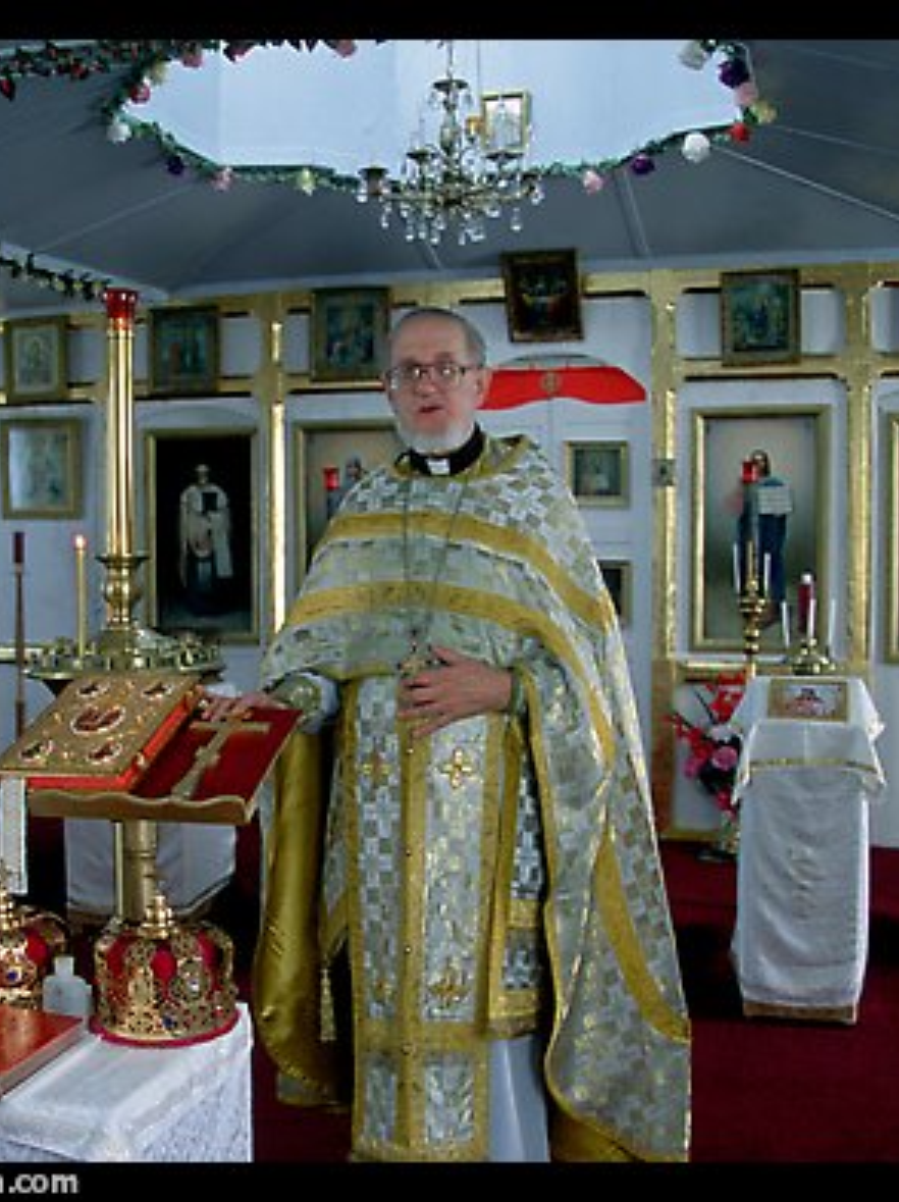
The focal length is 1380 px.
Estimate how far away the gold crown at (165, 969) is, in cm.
236.7
